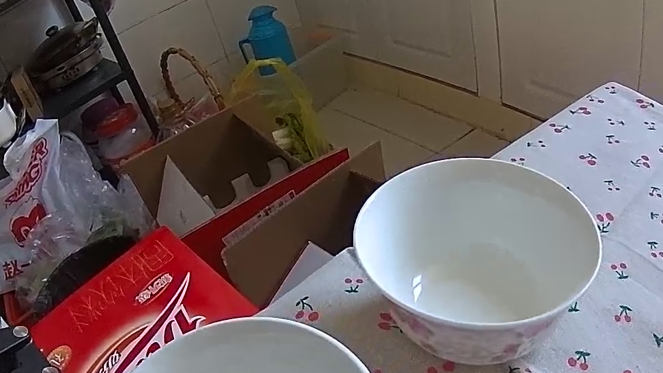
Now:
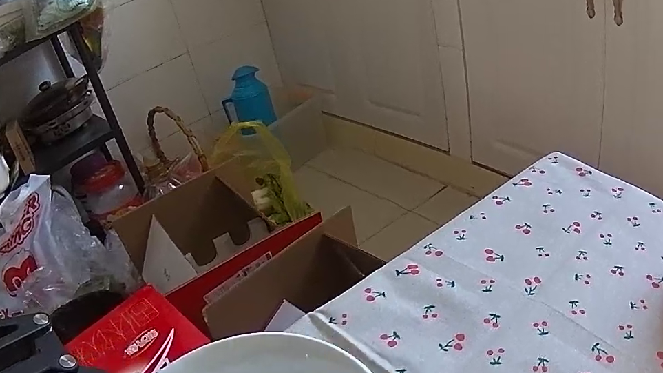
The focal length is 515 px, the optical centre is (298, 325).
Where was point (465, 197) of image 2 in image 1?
[494, 140]
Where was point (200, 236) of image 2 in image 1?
[218, 177]
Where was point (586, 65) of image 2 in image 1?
[624, 6]
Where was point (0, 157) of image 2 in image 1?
[6, 104]
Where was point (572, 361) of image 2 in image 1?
[657, 311]
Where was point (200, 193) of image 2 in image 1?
[217, 133]
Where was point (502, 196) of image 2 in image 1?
[560, 124]
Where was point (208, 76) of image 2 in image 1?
[223, 17]
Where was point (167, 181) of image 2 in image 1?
[182, 122]
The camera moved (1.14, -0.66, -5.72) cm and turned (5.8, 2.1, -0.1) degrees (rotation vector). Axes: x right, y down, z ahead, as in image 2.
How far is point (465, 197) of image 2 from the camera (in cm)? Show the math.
Same point in image 1: (494, 140)
Lens distortion: too large to triangulate
Estimated depth ≈ 138.0 cm
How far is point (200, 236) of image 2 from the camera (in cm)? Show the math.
Same point in image 1: (218, 177)
Lens distortion: small
Corrected for the turn = (218, 177) rotated by (-5.8, -2.1, 0.1) degrees = (201, 231)
Shift in y = 231 − 236 = -5 px, too small to triangulate
Estimated depth ≈ 109.4 cm
